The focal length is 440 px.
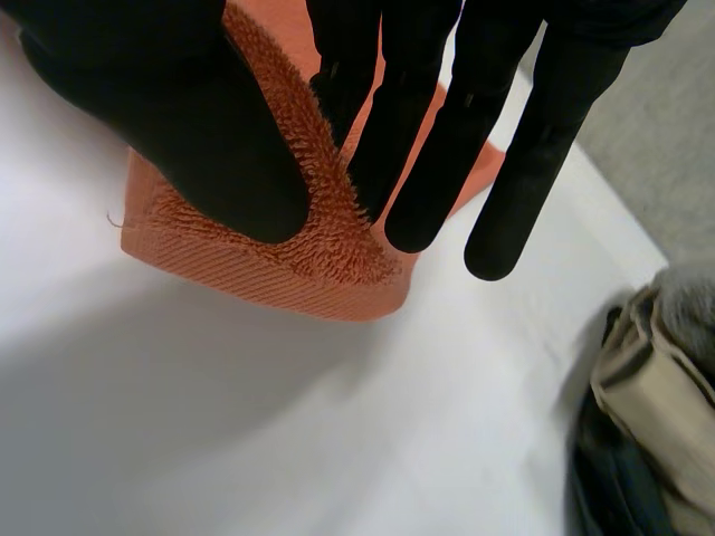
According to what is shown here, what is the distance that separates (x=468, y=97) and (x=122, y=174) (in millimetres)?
144

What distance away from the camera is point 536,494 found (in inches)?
9.17

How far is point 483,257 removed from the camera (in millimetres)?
119

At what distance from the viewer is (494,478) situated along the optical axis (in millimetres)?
224

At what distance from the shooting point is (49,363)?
0.146m

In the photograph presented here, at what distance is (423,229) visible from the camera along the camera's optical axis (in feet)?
0.415

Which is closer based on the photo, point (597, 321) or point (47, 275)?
point (47, 275)

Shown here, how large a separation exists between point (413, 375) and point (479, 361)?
4.9cm

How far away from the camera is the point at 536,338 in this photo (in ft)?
0.923

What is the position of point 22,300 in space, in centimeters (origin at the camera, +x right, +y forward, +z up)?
(-11.2, 14.8, -1.2)

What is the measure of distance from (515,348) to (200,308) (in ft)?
0.613

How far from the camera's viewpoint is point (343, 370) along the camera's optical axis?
0.658ft

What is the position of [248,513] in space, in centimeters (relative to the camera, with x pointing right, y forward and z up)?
(-3.9, 16.1, -9.2)

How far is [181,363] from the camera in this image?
0.166 m

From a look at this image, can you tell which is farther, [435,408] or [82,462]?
[435,408]

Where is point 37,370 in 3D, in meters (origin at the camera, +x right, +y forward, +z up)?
(-0.104, 0.143, -0.035)

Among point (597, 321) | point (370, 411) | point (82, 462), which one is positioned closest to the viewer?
point (82, 462)

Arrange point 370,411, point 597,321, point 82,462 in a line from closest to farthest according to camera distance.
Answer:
1. point 82,462
2. point 370,411
3. point 597,321

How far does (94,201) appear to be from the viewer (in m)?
0.172

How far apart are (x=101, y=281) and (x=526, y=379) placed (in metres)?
0.229

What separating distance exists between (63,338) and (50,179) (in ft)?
0.206

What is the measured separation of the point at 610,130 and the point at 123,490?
0.588 meters
